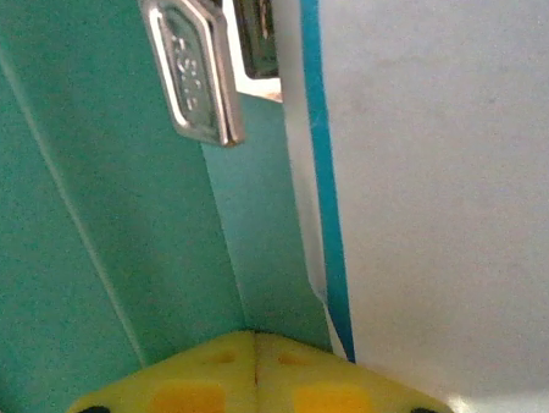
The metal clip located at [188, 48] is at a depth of 50 millimeters.
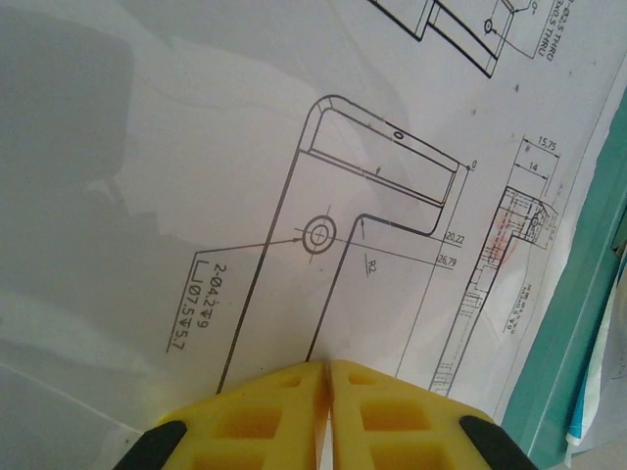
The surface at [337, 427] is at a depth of 61 millimeters.
